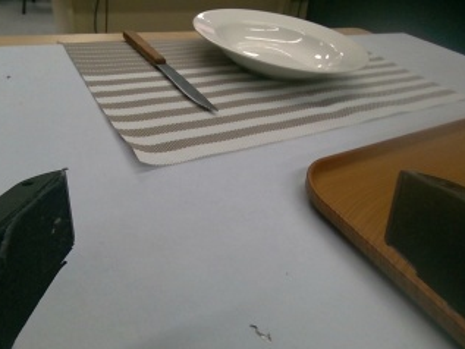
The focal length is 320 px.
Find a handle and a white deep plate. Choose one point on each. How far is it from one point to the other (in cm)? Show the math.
Handle: pixel (135, 40), depth ≈ 38.4 cm
White deep plate: pixel (286, 47), depth ≈ 43.1 cm
Gap in the image plane ≈ 19.7 cm
Depth gap = 43.1 − 38.4 = 4.7 cm
Straight-line distance = √(gap in the image plane² + depth gap²) = √(19.7² + 4.7²) = 20.3 cm
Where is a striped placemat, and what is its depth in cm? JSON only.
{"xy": [272, 110], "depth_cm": 30.4}
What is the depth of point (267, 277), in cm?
16.1
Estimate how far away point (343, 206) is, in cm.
20.5
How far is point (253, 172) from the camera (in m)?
0.226
